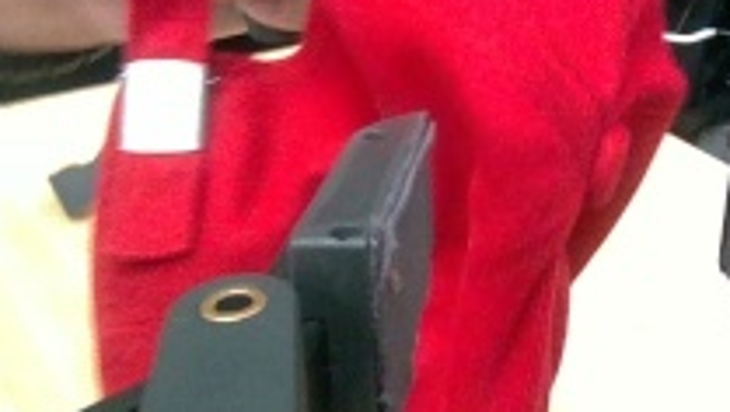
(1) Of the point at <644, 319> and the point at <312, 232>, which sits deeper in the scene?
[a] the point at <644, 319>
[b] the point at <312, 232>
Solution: a
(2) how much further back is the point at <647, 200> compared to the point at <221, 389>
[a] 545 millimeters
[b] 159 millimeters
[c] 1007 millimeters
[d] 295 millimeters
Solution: a
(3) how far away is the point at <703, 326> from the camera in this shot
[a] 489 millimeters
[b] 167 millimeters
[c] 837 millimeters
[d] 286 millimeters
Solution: a
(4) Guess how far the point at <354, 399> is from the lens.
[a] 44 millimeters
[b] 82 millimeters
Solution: b
